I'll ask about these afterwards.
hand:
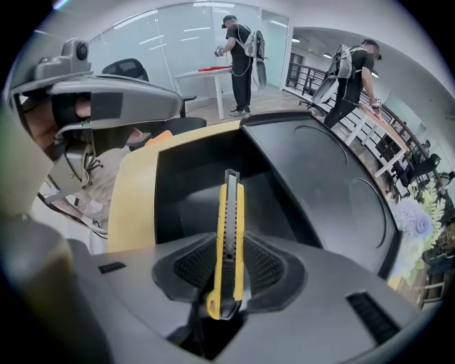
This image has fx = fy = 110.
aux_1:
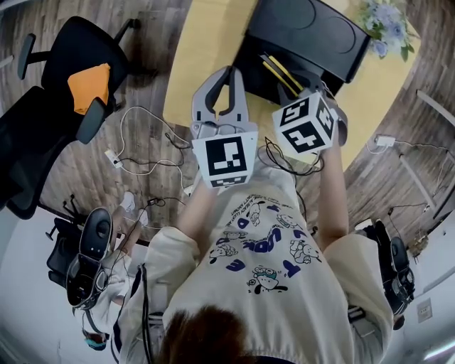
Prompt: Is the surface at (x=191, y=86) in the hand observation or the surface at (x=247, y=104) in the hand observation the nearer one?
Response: the surface at (x=247, y=104) in the hand observation

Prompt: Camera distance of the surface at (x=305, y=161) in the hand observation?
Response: about 0.10 metres

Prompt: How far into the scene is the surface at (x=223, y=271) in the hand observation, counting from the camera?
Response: about 0.09 metres

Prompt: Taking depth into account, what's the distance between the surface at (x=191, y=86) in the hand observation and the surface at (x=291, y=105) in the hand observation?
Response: about 2.47 metres

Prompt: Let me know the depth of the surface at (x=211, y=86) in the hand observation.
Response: about 2.17 metres

